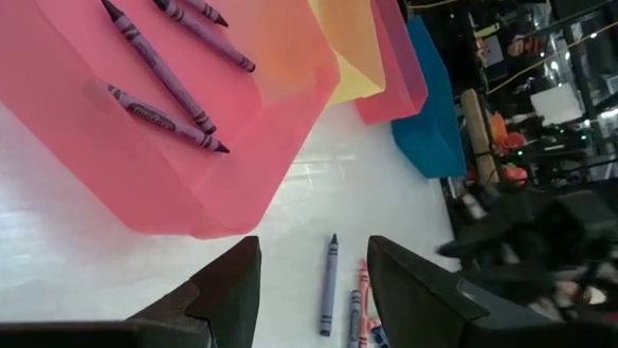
Q: If the purple crayon at (125, 25) were picked up and set down right beside the dark blue crayon at (332, 257), would it have moved mostly toward the camera or away from the camera?
A: away from the camera
Q: When a scanner sweeps this picture from top to bottom, does it reach the purple crayon at (125, 25) later than the dark blue crayon at (332, 257)?
A: no
Q: Suppose the purple crayon at (125, 25) stays put and the dark blue crayon at (332, 257) gets nudged away from it. Seen from the camera, does the dark blue crayon at (332, 257) slide right or left?
A: right
Q: Drawing a vertical line through the dark blue crayon at (332, 257), how many of the purple crayon at (125, 25) and the dark blue crayon at (332, 257) lie strictly to its right in the picture: one or none?
A: none
Q: Would shoving the pink tray at (42, 48) rightward bring it closer to the middle of the picture?
A: yes
Q: In a camera frame with z pointing forward, is the z-offset from the purple crayon at (125, 25) to the dark blue crayon at (332, 257) negative or positive?
A: positive
